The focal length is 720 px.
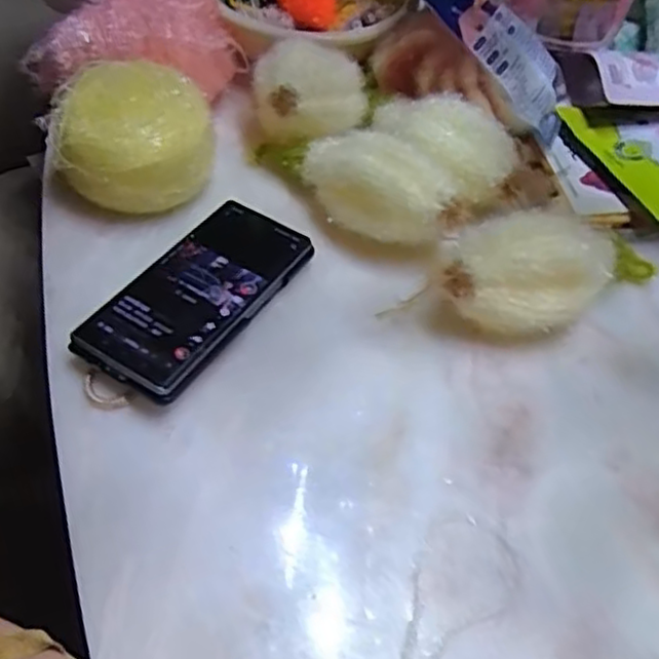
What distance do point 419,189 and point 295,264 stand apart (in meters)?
0.096

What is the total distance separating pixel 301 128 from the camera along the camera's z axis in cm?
53.6

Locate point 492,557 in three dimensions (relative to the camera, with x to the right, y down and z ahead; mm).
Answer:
(86, 121, 392)

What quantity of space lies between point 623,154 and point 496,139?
12.5 cm

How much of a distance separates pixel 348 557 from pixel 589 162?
386 millimetres

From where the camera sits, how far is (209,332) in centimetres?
42.8

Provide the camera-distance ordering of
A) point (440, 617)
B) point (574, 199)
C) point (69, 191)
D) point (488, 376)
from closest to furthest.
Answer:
1. point (440, 617)
2. point (488, 376)
3. point (69, 191)
4. point (574, 199)

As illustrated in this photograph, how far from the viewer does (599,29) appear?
636mm

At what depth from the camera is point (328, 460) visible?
409mm

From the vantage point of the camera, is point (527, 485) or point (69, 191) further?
point (69, 191)

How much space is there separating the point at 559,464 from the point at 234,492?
18.9 centimetres

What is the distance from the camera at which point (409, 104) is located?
563mm

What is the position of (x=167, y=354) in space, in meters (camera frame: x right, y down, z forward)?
(-0.094, 0.015, 0.411)

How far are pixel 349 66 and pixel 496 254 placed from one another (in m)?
0.201

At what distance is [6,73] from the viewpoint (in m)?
0.751

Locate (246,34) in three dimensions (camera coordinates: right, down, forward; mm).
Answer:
(-68, -243, 585)

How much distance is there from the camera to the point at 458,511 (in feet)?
1.329

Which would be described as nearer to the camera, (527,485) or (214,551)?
(214,551)

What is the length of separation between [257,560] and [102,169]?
0.276m

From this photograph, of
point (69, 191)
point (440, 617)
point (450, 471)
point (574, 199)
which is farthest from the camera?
point (574, 199)

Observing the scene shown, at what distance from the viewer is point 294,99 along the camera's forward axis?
520mm

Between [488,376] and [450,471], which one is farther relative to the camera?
[488,376]

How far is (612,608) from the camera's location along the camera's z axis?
1.241 feet
